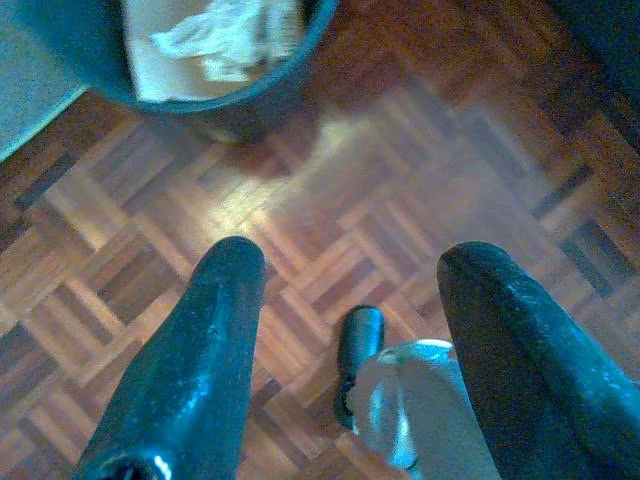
How far away does the spot at pixel (328, 199) sit from the point where this was shot? Round it. Reply in plain English. 0.66 m, roughly.
Estimate how far from the lens the dark bin near (201, 90) is. Round it. Reply in plain English. The camera is 0.52 m from the dark bin near (201, 90).
Answer this for the image: the spot at pixel (247, 291) closer to the camera than the spot at pixel (272, 306)? Answer yes or no. Yes
From where this photo was taken, how far away is the spot at pixel (506, 438)? Round it. Reply in plain English. Close to 0.07 m.
Estimate depth: the spot at pixel (291, 219). Round it. Reply in plain English. Roughly 0.66 m.
